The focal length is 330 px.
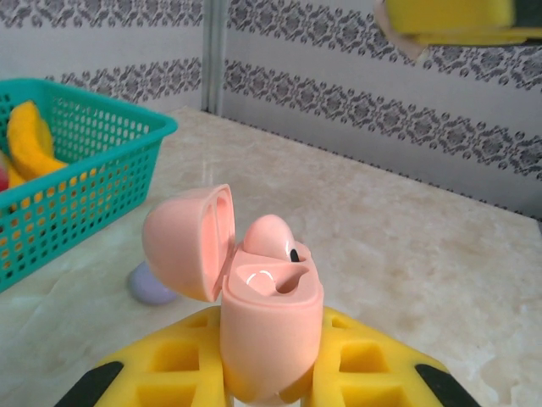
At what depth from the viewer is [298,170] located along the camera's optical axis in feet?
1.84

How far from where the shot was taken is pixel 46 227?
286 mm

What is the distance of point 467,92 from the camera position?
563 millimetres

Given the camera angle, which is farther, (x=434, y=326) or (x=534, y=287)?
(x=534, y=287)

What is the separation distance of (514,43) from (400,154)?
1.783 ft

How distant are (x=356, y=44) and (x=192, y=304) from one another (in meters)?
0.55

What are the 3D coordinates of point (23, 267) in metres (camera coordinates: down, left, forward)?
(0.054, 0.214, 0.291)

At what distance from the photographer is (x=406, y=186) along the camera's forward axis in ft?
1.85

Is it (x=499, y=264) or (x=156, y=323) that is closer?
(x=156, y=323)

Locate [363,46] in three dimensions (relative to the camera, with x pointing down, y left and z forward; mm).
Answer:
(-295, -182, 611)

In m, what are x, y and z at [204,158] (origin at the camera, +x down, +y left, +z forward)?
(-0.080, 0.101, 0.555)

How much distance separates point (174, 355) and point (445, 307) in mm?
344

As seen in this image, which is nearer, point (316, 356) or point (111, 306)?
point (316, 356)

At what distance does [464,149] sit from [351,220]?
0.31 metres

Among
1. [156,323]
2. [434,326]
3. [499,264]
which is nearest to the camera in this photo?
[156,323]

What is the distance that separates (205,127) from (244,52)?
20.4 centimetres

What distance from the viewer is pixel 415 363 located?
0.06 meters

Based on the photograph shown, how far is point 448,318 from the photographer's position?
0.33 m

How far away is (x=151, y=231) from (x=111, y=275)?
0.28 meters

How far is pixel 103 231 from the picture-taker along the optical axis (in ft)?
1.21

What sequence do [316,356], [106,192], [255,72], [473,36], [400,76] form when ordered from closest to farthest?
[316,356] → [473,36] → [106,192] → [400,76] → [255,72]

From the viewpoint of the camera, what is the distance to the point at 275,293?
2.80 inches

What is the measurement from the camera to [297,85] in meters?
0.70
